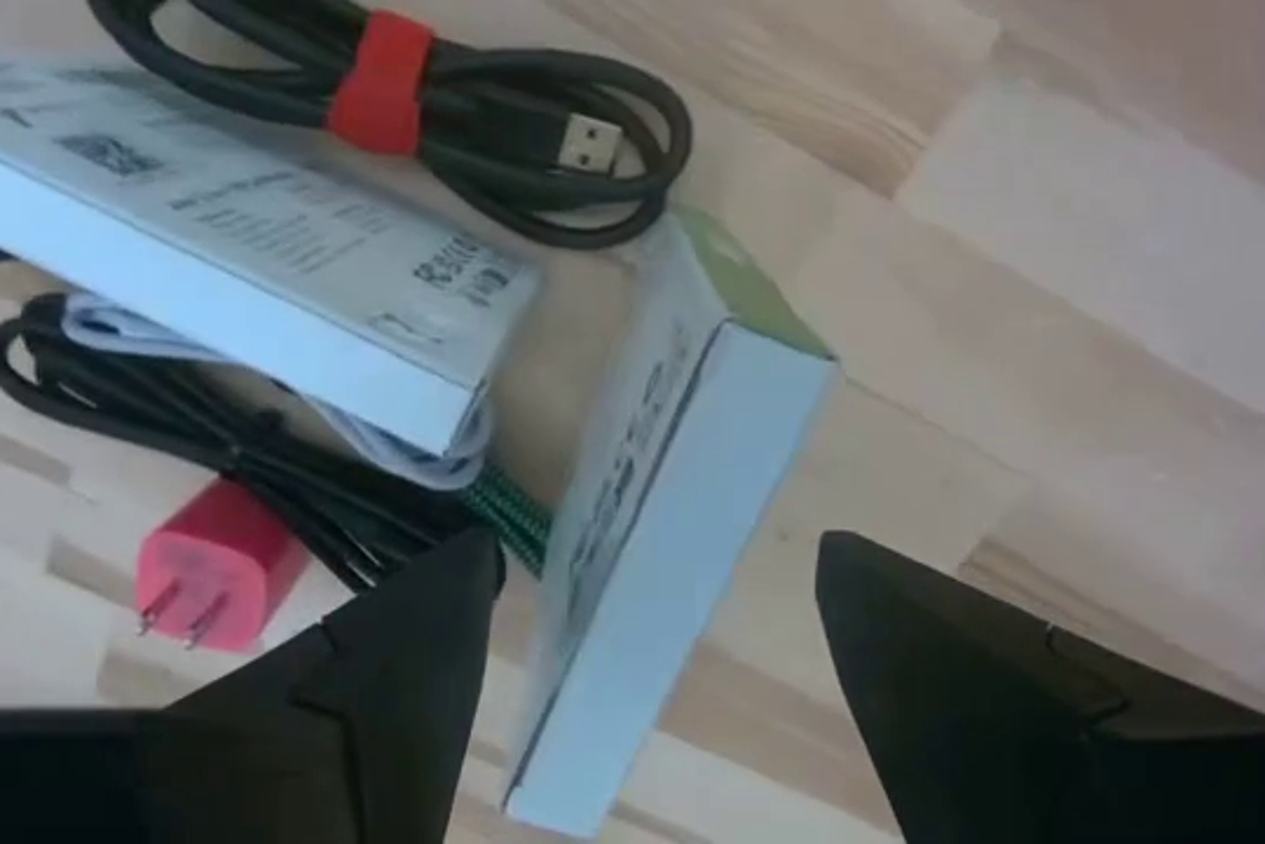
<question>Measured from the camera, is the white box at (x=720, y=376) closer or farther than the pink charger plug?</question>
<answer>Closer.</answer>
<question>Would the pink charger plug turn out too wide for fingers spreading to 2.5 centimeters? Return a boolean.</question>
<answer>True</answer>
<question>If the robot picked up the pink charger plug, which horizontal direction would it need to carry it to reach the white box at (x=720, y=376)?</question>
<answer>Right.</answer>
